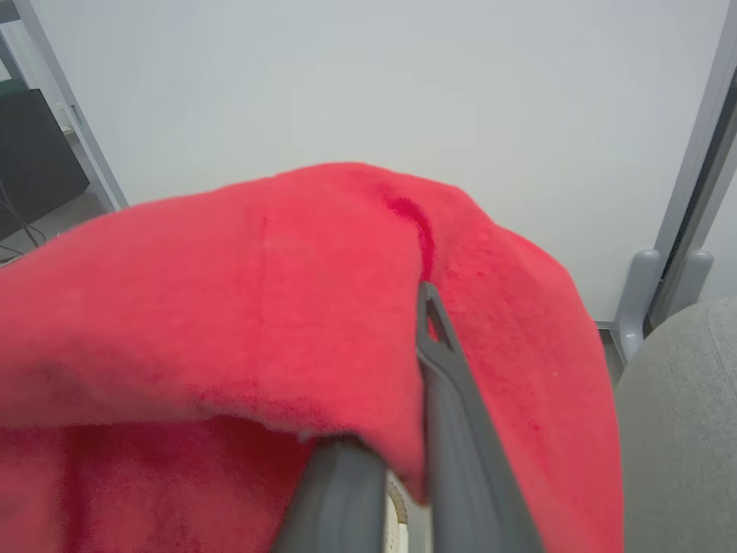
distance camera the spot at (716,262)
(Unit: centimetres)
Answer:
52.4
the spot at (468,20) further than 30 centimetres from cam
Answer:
yes
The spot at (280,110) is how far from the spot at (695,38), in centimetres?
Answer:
54.6
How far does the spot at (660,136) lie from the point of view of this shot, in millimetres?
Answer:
446
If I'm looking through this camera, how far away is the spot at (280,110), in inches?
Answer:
22.5
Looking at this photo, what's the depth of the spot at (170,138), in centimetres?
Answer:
65.4
